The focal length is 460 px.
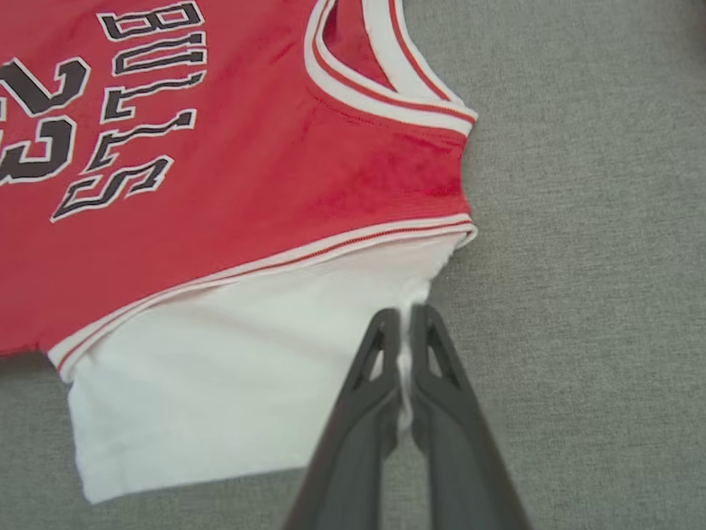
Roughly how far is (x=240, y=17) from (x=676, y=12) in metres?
0.240

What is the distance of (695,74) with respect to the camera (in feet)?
0.693

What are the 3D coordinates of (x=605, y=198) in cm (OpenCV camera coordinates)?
(11.2, -3.0, 19.7)

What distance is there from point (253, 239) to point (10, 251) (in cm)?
13.7

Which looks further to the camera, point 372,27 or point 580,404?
point 372,27

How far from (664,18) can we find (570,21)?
48 millimetres

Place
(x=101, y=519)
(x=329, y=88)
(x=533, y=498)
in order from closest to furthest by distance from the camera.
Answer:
(x=533, y=498) → (x=101, y=519) → (x=329, y=88)

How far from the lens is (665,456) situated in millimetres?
162

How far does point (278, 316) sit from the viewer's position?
0.172 meters

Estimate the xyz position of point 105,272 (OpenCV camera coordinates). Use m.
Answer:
(-0.111, 0.004, 0.213)

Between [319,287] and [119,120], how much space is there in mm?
166

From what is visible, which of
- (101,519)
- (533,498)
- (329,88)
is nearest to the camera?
(533,498)

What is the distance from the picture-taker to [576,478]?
16.6 cm

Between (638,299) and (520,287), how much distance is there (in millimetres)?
48

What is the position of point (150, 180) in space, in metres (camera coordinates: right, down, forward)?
(-0.100, -0.042, 0.233)

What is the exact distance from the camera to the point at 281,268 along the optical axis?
7.28 inches

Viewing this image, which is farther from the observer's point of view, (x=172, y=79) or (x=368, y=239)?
(x=172, y=79)

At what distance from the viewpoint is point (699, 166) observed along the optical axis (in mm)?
194

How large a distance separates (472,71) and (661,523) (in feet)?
0.712

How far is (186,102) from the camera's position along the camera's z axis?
10.00 inches

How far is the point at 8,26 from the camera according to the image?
1.068 feet

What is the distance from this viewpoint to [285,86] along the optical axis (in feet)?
0.813

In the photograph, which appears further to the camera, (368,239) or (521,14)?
(521,14)
